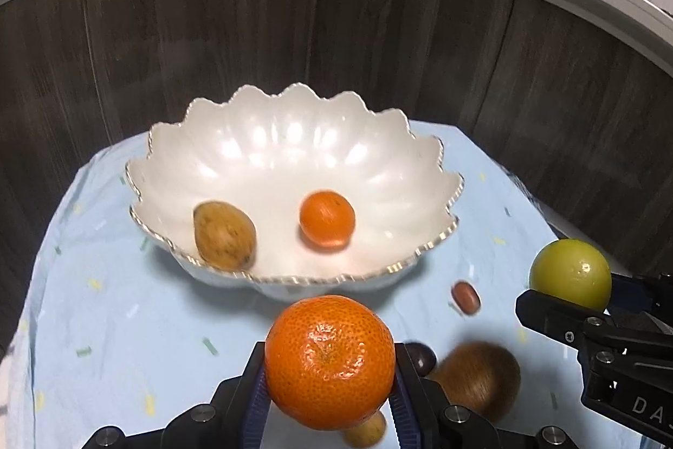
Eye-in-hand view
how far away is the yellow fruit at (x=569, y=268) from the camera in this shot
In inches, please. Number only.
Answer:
4.9
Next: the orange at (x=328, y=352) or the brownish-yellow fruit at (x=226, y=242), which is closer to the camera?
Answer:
orange
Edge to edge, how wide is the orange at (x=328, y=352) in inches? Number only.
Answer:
1.5
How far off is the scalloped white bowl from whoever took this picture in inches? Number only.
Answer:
13.6
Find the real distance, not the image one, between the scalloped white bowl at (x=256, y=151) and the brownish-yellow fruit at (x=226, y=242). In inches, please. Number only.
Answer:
6.6
